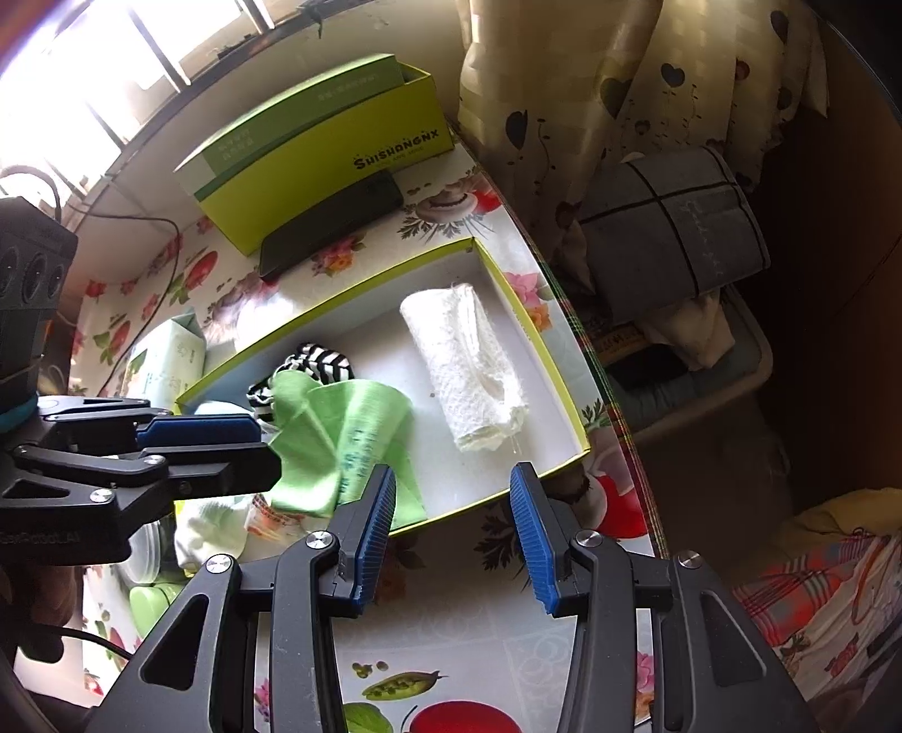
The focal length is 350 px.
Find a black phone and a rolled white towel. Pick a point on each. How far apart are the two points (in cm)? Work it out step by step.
Black phone: at (332, 226), depth ≈ 29.7 cm
Rolled white towel: at (467, 365), depth ≈ 18.1 cm
Offset in the image plane ≈ 18.7 cm
Depth offset = 29.7 − 18.1 = 11.6 cm
Straight-line distance = √(offset in the image plane² + depth offset²) = √(18.7² + 11.6²) = 22.0 cm
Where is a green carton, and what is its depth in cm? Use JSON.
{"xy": [321, 151], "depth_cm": 27.3}
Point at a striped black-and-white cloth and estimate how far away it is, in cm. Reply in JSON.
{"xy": [318, 361], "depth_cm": 21.4}
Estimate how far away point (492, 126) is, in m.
0.29
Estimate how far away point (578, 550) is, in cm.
7.3
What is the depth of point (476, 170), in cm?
28.9
